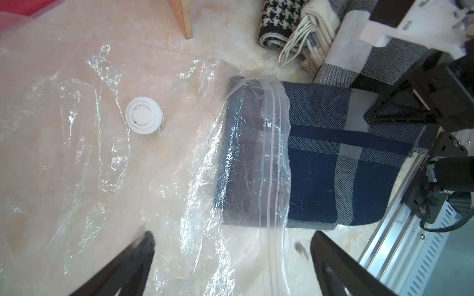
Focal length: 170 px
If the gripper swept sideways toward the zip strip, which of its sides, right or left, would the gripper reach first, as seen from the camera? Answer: Left.
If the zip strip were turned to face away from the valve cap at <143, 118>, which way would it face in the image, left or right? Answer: Right.
